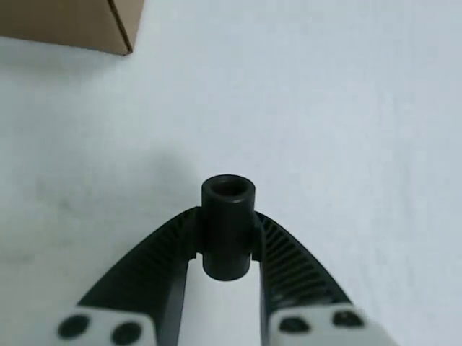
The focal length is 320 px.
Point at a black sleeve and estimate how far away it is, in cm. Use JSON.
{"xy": [227, 226], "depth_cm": 11.9}
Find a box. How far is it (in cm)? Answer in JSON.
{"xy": [73, 21], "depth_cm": 16.9}
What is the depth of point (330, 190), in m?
0.18
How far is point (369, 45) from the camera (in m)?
0.20
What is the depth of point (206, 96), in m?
0.19
